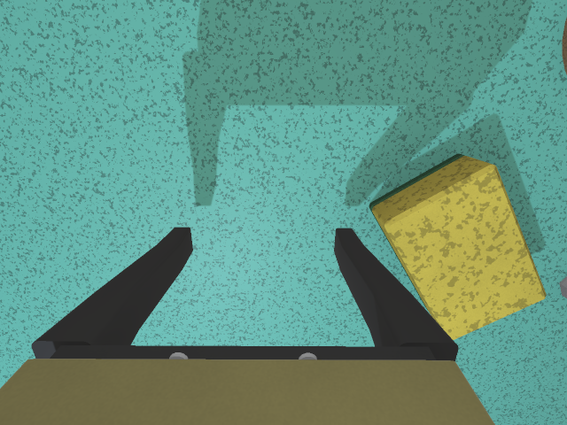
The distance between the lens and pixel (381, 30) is 15.7 centimetres.
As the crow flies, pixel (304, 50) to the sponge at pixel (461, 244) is 13.1 centimetres.
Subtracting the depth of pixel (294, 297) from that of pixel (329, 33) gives -5.6 centimetres.
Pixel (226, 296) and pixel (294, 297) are 4.7 centimetres apart.
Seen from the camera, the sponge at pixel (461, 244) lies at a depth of 16.3 centimetres.
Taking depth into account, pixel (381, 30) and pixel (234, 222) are 13.3 centimetres apart.
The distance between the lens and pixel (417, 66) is 16.3 centimetres.
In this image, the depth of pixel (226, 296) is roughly 21.3 centimetres.
